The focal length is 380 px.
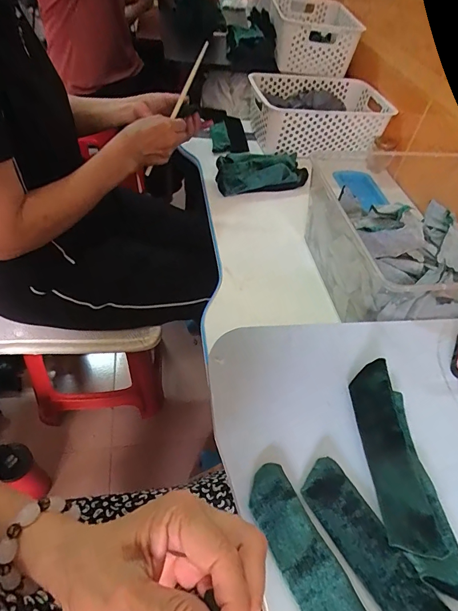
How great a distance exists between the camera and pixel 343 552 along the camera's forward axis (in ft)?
1.011

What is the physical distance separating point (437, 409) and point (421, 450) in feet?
0.183

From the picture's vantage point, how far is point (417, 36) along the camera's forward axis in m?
0.785

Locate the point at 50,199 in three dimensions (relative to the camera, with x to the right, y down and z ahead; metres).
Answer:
(-0.248, -0.148, 0.526)

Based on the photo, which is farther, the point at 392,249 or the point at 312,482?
the point at 392,249

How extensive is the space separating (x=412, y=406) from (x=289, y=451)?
0.473ft

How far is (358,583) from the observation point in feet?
0.967

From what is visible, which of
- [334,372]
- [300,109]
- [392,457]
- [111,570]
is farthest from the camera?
[300,109]

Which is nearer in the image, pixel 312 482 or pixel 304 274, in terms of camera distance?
pixel 312 482

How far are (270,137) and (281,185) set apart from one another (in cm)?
12.9

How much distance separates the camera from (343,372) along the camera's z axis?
16.21 inches

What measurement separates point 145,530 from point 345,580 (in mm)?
183

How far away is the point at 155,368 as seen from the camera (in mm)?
1051

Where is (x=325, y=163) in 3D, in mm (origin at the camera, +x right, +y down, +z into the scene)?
(213, -313, 833)

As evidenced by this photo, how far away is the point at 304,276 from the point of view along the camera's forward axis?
638 mm

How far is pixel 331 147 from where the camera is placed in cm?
81.6

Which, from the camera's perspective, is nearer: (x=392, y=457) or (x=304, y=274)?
(x=392, y=457)

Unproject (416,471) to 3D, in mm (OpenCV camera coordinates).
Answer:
(170, 151, 344)

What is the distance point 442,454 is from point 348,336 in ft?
0.487

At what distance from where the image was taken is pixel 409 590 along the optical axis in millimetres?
295

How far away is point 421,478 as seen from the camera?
0.341 meters

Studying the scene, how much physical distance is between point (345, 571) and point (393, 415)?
143mm

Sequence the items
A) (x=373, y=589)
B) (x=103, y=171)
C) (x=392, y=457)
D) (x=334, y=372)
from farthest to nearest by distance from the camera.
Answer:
1. (x=103, y=171)
2. (x=334, y=372)
3. (x=392, y=457)
4. (x=373, y=589)
